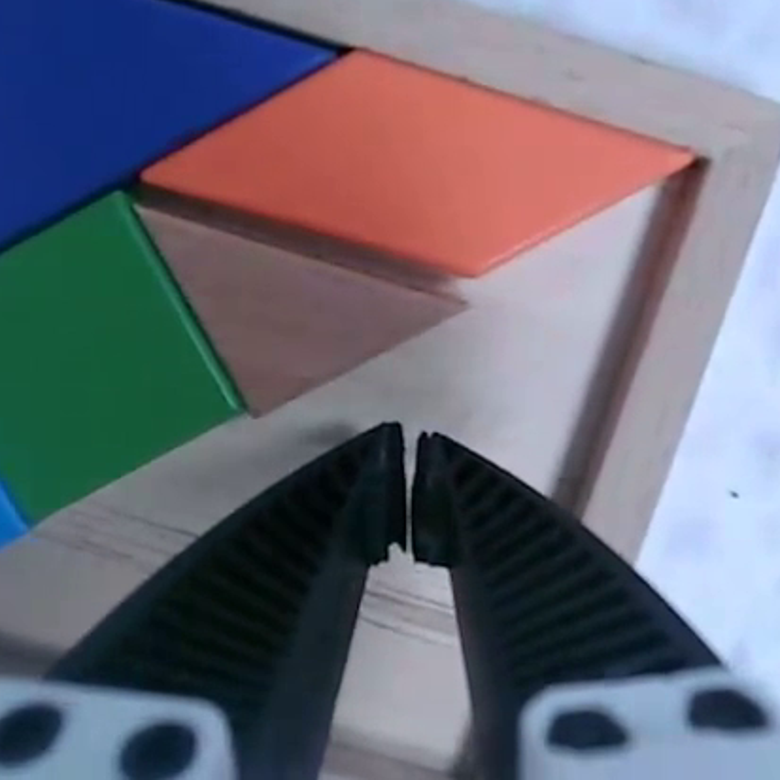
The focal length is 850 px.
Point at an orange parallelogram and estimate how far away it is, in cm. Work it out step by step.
Location: (414, 157)
Opposite edges: (390, 254), (444, 75)
Size in the image = √((444 − 390)² + (254 − 75)²) = 187 px
Real size ≈ 2.6 cm
Depth = focal length × real size / size in the image = 850 × 2.6 / 187 = 11.8 cm
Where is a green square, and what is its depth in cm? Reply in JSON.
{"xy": [74, 348], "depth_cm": 12.0}
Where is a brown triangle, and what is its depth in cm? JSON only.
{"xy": [293, 318], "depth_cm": 11.9}
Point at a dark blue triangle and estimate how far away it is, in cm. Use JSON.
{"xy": [74, 72], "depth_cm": 11.6}
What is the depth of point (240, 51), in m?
0.116
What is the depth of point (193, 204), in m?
0.120
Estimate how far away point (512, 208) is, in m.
0.119
